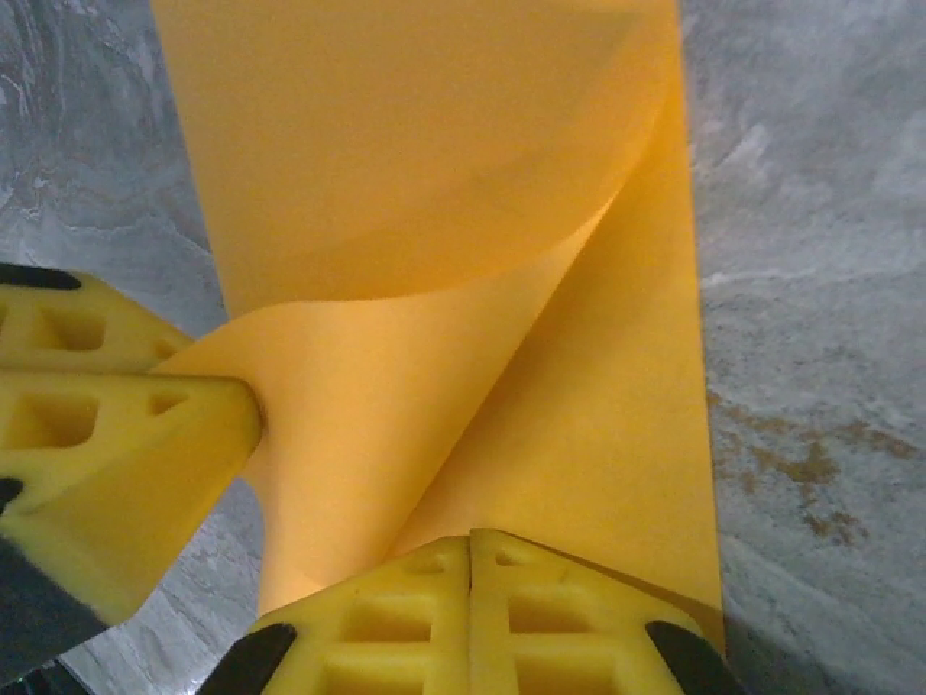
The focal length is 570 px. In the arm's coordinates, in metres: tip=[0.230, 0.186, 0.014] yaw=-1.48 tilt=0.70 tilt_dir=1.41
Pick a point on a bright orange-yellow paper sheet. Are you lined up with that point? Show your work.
Bright orange-yellow paper sheet: at (444, 194)
Where the gripper would land if it went straight down: (478, 556)
Gap right in the picture ~ -0.002 m
Gap up in the picture ~ 0.058 m
Picture right, in the arm's axes = (cos(yaw), sin(yaw)) = (cos(-1.48), sin(-1.48)) = (0.091, -0.996)
Picture up, in the arm's axes = (-sin(yaw), cos(yaw)) = (0.996, 0.091)
Move = gap right * picture right + gap up * picture up = -0.002 * (0.091, -0.996) + 0.058 * (0.996, 0.091) = (0.058, 0.007) m
Target = tip + move = (0.230, 0.186) + (0.058, 0.007) = (0.288, 0.193) m
Distance to move = sqrt(0.058**2 + 0.007**2) = 0.058 m
Lined up (within 0.02 m)? 0.058 >= 0.02, so no
